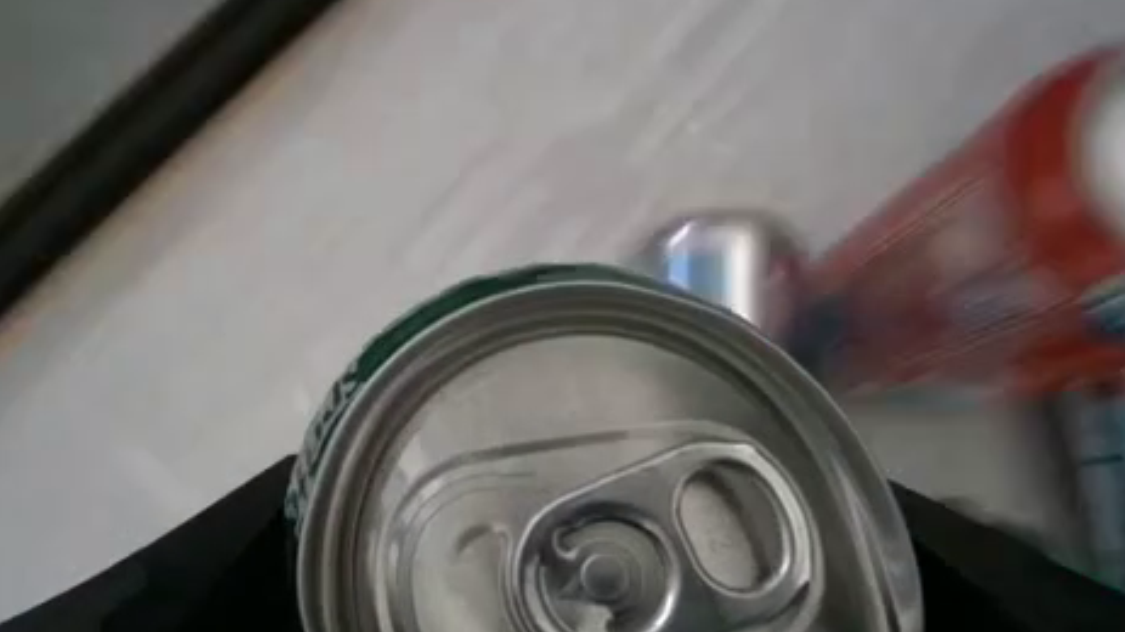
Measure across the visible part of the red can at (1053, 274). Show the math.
True span ≈ 5.8 cm
Edges: (1006, 107), (1083, 378)
Apparent span = √((1083 − 1006)² + (378 − 107)²) = 282 px
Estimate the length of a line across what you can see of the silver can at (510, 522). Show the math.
True span ≈ 5.8 cm
Edges: (297, 522), (902, 522)
Apparent span = 902 − 297 = 605 px
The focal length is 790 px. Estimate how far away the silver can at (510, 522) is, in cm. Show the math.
Depth = focal length × true span / apparent span = 790 × 5.8 / 605 = 7.6 cm
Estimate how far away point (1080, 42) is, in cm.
28.2
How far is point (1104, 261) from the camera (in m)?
0.14
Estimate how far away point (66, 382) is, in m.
0.25
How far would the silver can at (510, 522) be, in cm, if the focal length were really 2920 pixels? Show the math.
Depth = focal length × true span / apparent span = 2920 × 5.8 / 605 = 28.0 cm
